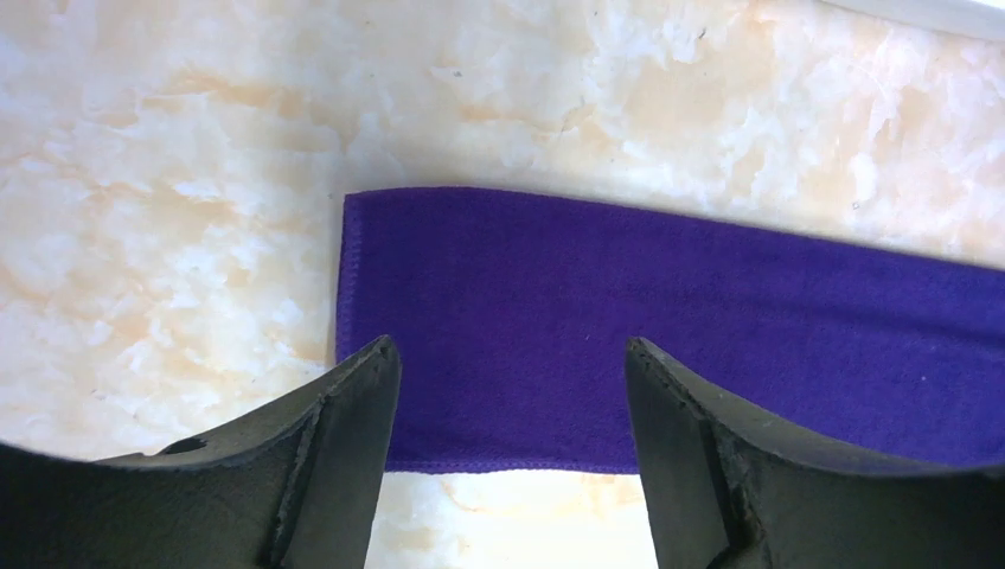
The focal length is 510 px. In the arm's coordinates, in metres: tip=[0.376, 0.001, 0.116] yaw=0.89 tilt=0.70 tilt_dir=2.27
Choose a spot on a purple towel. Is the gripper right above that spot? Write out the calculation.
Purple towel: pixel (511, 283)
Going straight down, the gripper lands at: (478, 287)
Gap right in the picture ≈ 0.016 m
Gap up in the picture ≈ 0.001 m
Picture right, in the arm's axes = (cos(yaw), sin(yaw)) = (cos(0.89), sin(0.89)) = (0.629, 0.777)
Picture up, in the arm's axes = (-sin(yaw), cos(yaw)) = (-0.777, 0.629)
Move = gap right * picture right + gap up * picture up = 0.016 * (0.629, 0.777) + 0.001 * (-0.777, 0.629) = (0.009, 0.013) m
Goal = tip + move = (0.376, 0.001) + (0.009, 0.013) = (0.385, 0.014) m
Distance to move = sqrt(0.009^2 + 0.013^2) = 0.016 m
Lined up (within 0.02 m)? 0.016 < 0.02, so yes
